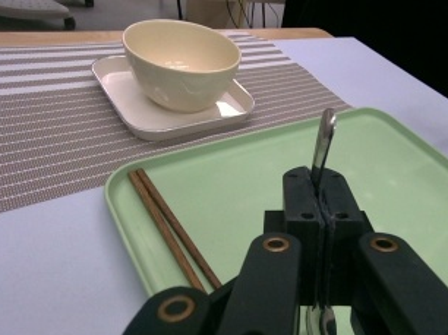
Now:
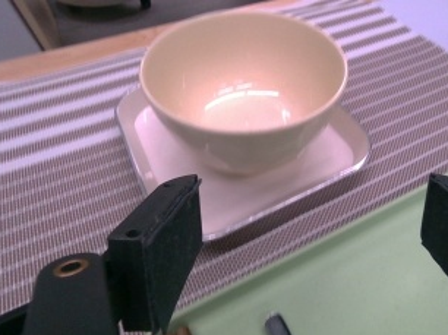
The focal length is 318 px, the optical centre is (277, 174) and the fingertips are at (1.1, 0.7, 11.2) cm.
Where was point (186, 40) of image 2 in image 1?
[146, 30]
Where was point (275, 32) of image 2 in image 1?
[201, 36]
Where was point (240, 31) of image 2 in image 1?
[179, 32]
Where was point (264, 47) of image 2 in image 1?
[193, 44]
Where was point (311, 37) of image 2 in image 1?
[221, 40]
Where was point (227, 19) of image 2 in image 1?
[171, 24]
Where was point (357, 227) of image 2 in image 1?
[242, 138]
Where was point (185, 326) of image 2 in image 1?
[142, 169]
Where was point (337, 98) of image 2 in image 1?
[232, 65]
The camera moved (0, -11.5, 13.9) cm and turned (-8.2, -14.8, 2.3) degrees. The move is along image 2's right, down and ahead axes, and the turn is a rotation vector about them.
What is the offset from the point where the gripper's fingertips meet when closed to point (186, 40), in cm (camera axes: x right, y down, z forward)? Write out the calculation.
In image 1: (146, 30)
Lens distortion: small
With the camera's turn undone = (146, 30) rotated by (8.2, 14.8, -2.3) degrees = (222, -12)
Shift in y = -12 − 40 = -52 px
Pixels from centre = -12 − 174 = -186 px
Depth = (focal length × move down − pixels from centre × move ahead) ÷ shift = (318 × (-11.5) − (-186) × 13.9) ÷ (-52) = (-3657 − (-2585.4)) ÷ (-52) = -1071.6 ÷ (-52) = 20.6 cm
Right of the camera = (x − centre x) × depth ÷ focal length = (186 − 277) × 20.6 ÷ 318 = -5.9 cm
Down from the camera = (y − centre y) × depth ÷ focal length = (40 − 174) × 20.6 ÷ 318 = -8.7 cm
Offset = (right, down, depth) − fingertips = (-5.9, -8.7, 20.6) − (1.1, 0.7, 11.2) = (-7.0, -9.4, 9.4) cm
Would the fingertips close on that exact spot? no
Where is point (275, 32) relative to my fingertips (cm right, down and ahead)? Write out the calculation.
In image 1: (201, 36)
Lens distortion: small
With the camera's turn undone = (201, 36) rotated by (8.2, 14.8, -2.3) degrees = (276, -15)
Shift in y = -15 − 32 = -47 px
Pixels from centre = -15 − 174 = -189 px
Depth = (focal length × move down − pixels from centre × move ahead) ÷ shift = (318 × (-11.5) − (-189) × 13.9) ÷ (-47) = (-3657 − (-2627.1)) ÷ (-47) = -1029.9 ÷ (-47) = 21.9 cm
Right of the camera = (x − centre x) × depth ÷ focal length = (275 − 277) × 21.9 ÷ 318 = -0.1 cm
Down from the camera = (y − centre y) × depth ÷ focal length = (32 − 174) × 21.9 ÷ 318 = -9.8 cm
Offset = (right, down, depth) − fingertips = (-0.1, -9.8, 21.9) − (1.1, 0.7, 11.2) = (-1.2, -10.5, 10.7) cm
Would the fingertips close on that exact spot? no
